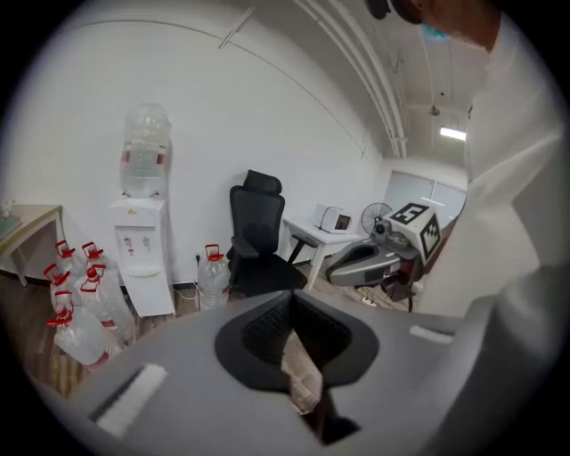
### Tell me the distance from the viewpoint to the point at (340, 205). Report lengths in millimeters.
~2132 mm

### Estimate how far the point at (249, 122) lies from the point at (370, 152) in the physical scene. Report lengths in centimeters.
~255.9 cm

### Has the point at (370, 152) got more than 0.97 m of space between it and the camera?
yes

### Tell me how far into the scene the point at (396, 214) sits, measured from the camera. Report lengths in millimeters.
~192 mm

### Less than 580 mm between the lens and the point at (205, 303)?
no

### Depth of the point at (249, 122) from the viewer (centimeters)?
~91.0 cm

